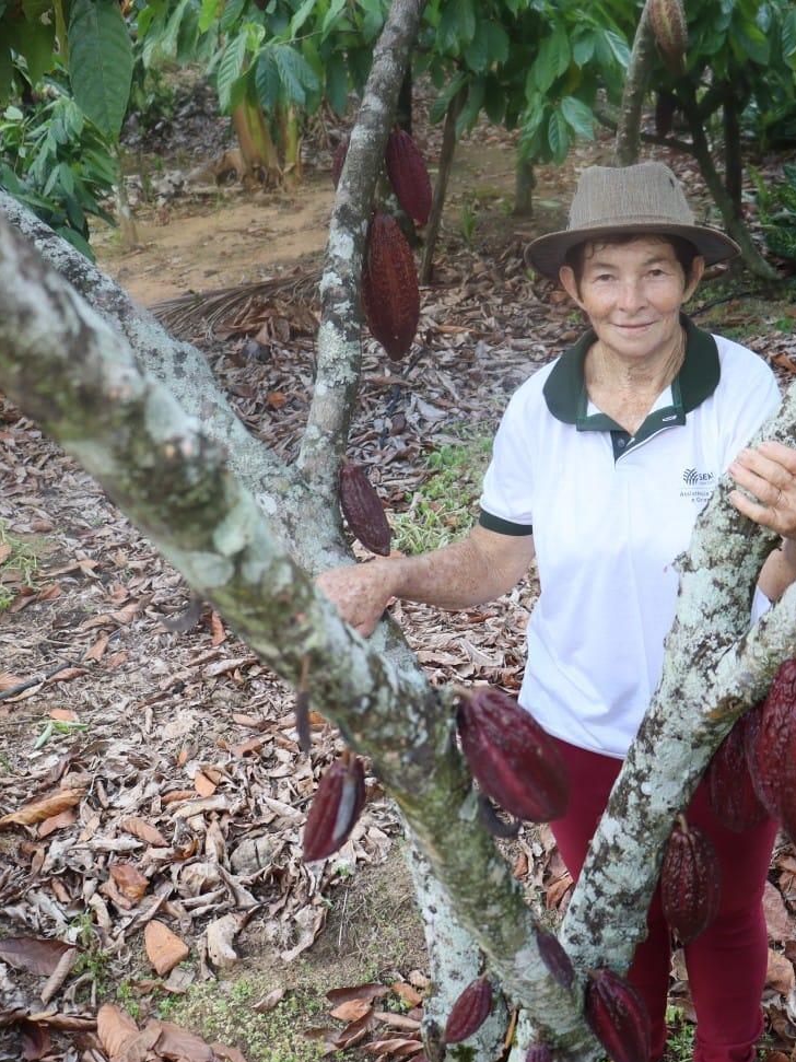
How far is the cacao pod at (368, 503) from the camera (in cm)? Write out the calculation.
Endpoints: (345, 462), (383, 556)
Physical size ≈ 14.1 cm
Size in the image = √((383 − 345)² + (556 − 462)²) = 101 px
Focal length ≈ 1240 px
Distance from the camera = focal length × physical size ÷ size in the image = 1240 × 14.1 ÷ 101 = 173.1 cm
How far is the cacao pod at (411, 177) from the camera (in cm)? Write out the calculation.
Endpoints: (394, 128), (424, 225)
Physical size ≈ 15.0 cm
Size in the image = √((424 − 394)² + (225 − 128)²) = 102 px
Distance from the camera = focal length × physical size ÷ size in the image = 1240 × 15.0 ÷ 102 = 182.4 cm
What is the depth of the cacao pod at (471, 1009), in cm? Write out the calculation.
Endpoints: (490, 980), (446, 1043)
Physical size ≈ 9.7 cm
Size in the image = √((490 − 446)² + (1043 − 980)²) = 77 px
Distance from the camera = focal length × physical size ÷ size in the image = 1240 × 9.7 ÷ 77 = 156.2 cm
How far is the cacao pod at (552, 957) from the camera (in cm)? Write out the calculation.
Endpoints: (536, 927), (572, 985)
Physical size ≈ 8.1 cm
Size in the image = √((572 − 536)² + (985 − 927)²) = 68 px
Distance from the camera = focal length × physical size ÷ size in the image = 1240 × 8.1 ÷ 68 = 147.7 cm
